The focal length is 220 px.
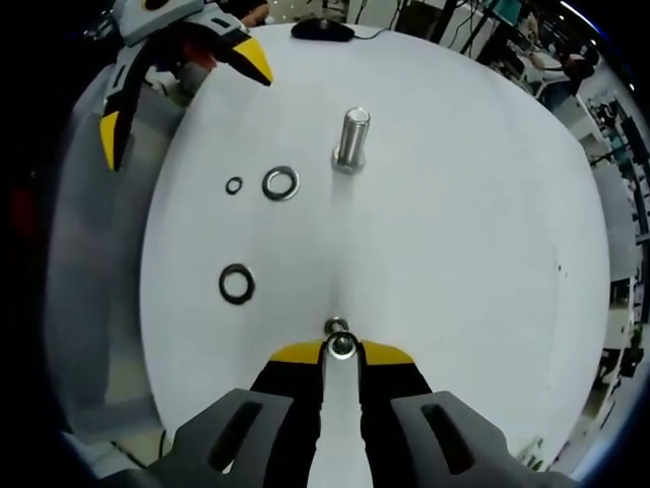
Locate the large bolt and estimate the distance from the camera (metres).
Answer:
(351,139), 0.151 metres

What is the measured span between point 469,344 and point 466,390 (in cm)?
6.1

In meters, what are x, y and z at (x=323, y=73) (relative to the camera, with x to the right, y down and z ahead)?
(-0.013, -0.232, 0.217)

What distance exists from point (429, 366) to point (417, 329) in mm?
43

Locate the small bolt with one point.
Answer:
(335, 325)

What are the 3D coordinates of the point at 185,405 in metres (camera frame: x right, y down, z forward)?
(-0.163, 0.173, 0.146)

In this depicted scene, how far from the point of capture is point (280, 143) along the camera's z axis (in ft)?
0.64

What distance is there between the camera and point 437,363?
171 millimetres

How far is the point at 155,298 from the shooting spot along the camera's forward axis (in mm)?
163

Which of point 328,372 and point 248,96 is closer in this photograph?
point 328,372

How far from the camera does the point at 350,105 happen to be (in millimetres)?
209

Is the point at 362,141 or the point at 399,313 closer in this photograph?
the point at 362,141

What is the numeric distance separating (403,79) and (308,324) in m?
0.33

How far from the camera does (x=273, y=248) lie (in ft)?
0.59

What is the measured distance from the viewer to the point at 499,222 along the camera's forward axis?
0.20 m

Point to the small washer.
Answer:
(234,185)

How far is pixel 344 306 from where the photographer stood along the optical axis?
175 millimetres

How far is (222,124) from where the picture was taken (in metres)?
0.20

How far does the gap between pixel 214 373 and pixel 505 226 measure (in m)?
0.35
